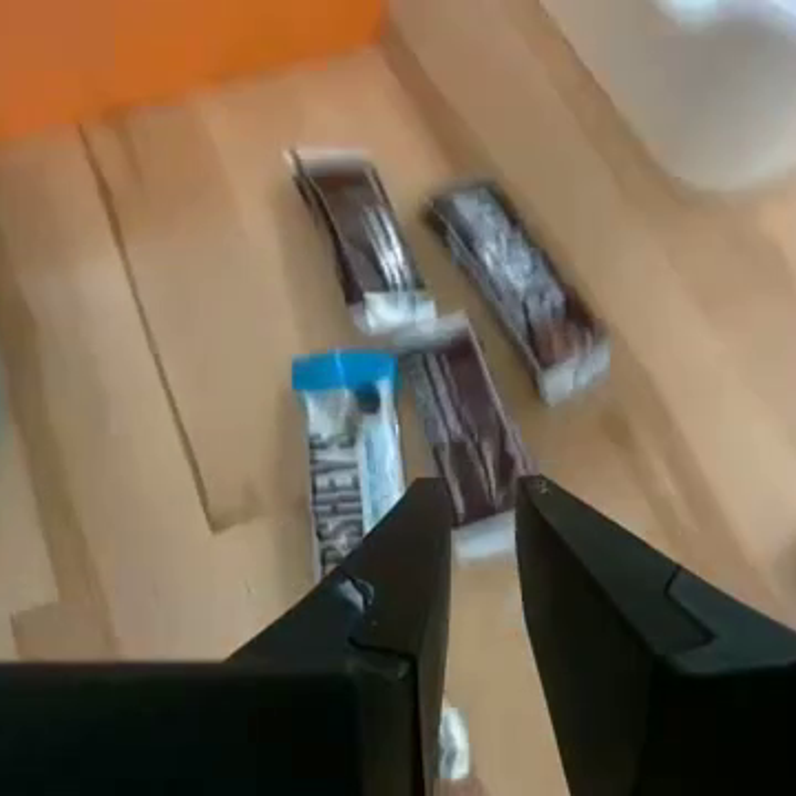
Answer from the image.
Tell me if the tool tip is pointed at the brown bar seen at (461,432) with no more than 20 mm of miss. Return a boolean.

false

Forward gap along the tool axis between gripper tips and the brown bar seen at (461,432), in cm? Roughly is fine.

10 cm

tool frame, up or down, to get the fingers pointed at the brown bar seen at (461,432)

down

